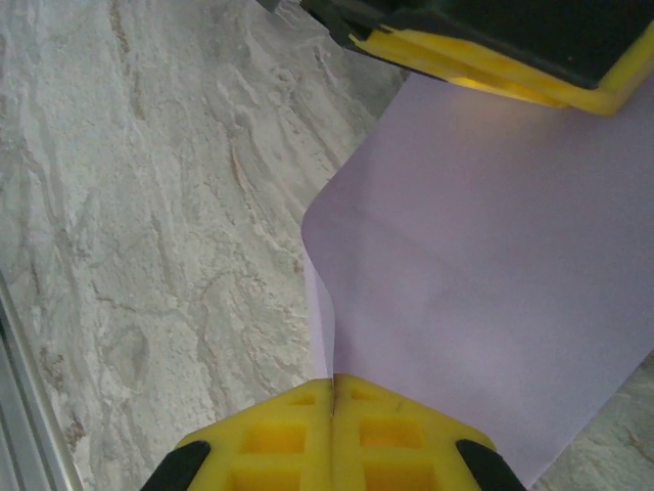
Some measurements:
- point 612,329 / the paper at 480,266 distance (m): 0.034
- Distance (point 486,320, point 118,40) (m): 0.271
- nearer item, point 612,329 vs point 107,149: point 612,329
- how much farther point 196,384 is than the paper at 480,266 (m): 0.057
